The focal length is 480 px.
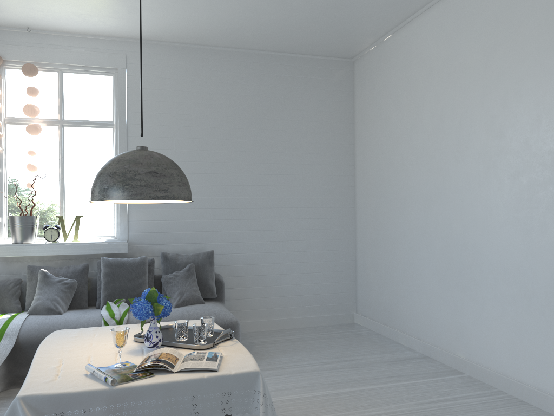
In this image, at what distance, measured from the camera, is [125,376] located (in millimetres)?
2329

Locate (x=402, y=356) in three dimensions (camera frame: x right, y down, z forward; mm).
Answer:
(1327, 1474, 5059)

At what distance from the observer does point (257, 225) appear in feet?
20.8

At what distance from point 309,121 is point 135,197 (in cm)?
432

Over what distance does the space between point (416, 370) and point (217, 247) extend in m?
2.84

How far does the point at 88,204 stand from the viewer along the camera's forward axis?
228 inches

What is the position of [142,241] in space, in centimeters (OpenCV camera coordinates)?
(-166, 31, 590)

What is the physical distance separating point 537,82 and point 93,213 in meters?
4.83

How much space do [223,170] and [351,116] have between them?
2.00 meters

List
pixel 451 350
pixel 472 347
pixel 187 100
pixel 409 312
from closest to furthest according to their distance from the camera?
pixel 472 347 → pixel 451 350 → pixel 409 312 → pixel 187 100

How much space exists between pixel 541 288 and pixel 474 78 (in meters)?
1.95

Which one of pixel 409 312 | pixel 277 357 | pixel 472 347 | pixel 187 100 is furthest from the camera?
pixel 187 100

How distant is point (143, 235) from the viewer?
591cm

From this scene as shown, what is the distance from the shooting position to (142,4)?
4901mm

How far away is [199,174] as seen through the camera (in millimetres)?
6113

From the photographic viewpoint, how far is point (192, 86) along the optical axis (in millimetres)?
6088

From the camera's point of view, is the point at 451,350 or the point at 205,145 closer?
the point at 451,350

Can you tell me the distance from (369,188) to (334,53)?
74.2 inches

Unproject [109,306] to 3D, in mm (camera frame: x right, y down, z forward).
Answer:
(-1733, 923, 4949)

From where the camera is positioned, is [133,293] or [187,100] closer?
[133,293]

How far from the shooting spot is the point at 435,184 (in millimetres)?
4950

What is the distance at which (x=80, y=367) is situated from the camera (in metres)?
2.53

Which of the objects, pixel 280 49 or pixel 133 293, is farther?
pixel 280 49
